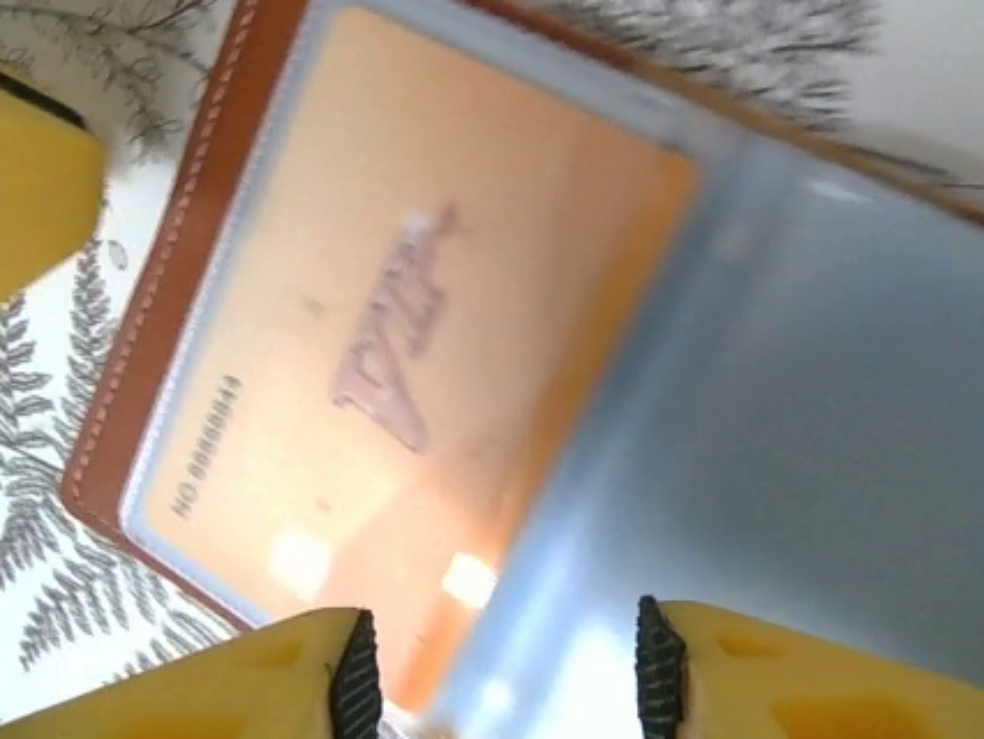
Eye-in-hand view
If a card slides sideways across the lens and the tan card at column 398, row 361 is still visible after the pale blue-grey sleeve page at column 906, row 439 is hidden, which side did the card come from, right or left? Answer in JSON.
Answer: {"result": "right"}
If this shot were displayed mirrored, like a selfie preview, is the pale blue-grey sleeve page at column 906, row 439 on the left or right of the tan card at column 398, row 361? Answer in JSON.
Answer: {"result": "left"}
